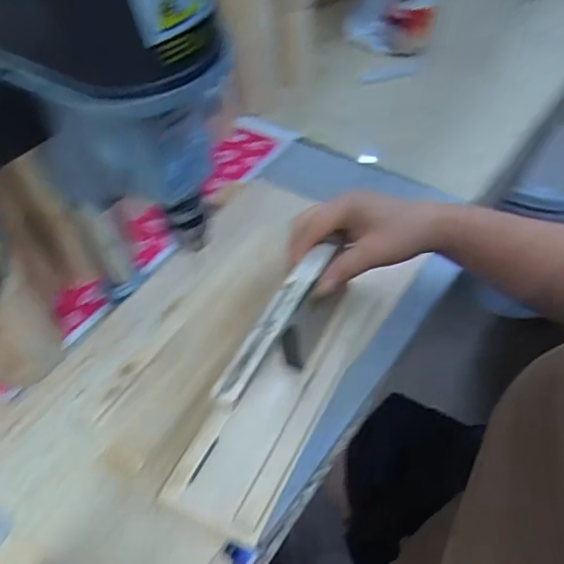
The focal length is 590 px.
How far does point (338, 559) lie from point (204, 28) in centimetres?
97.1

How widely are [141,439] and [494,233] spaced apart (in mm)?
303

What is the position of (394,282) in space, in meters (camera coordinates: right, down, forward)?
(0.101, 0.001, 0.529)

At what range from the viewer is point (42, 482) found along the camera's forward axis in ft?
1.423

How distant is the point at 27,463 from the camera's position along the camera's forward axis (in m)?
0.450

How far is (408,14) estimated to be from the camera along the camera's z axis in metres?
0.796

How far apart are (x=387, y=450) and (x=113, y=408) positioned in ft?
0.934

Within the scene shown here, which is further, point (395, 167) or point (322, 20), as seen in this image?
point (322, 20)

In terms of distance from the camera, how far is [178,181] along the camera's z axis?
0.350 m

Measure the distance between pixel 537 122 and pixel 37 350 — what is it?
2.367 feet

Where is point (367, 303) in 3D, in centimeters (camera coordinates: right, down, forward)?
(7.4, 1.9, 51.1)

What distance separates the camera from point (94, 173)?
351 mm

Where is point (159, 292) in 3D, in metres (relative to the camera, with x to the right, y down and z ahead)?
(-0.114, 0.010, 0.548)

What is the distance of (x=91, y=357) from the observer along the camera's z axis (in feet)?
1.671

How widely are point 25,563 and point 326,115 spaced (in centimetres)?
60.3

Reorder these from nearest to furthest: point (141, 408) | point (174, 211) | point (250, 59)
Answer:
point (174, 211) < point (141, 408) < point (250, 59)

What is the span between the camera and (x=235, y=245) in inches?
22.01

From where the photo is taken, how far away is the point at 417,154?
0.806 m

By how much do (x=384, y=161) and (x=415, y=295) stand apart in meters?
0.315

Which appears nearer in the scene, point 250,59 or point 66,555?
point 66,555

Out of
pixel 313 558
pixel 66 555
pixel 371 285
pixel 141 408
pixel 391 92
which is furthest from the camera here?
pixel 313 558

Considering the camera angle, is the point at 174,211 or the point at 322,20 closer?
the point at 174,211

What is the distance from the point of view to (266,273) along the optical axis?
53.3 cm
